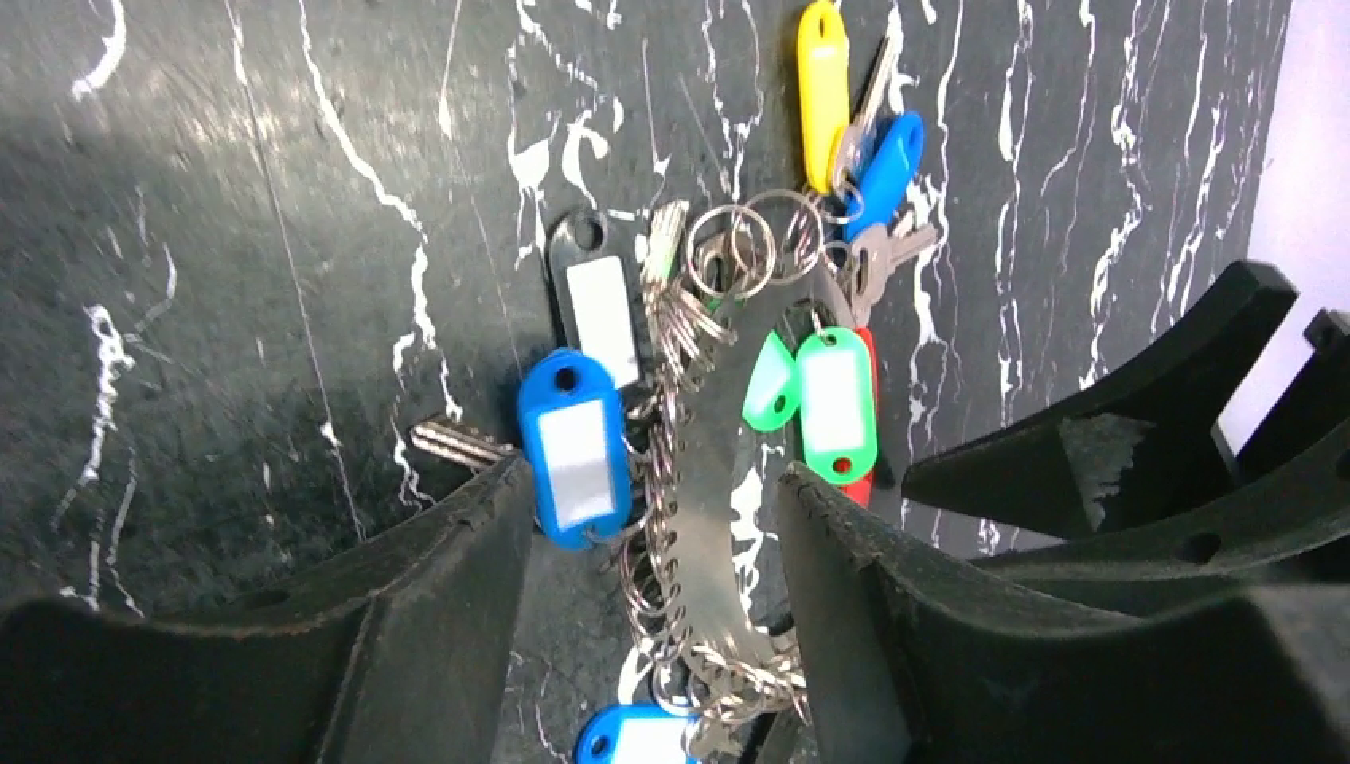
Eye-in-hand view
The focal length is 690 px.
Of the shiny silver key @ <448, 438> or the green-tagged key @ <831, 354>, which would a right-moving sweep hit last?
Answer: the green-tagged key
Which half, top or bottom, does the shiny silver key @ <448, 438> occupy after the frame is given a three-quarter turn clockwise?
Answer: bottom
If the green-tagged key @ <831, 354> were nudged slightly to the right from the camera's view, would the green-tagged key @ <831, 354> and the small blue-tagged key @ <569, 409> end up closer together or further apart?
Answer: further apart
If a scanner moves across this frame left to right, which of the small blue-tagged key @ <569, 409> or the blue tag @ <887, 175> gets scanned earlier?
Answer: the small blue-tagged key
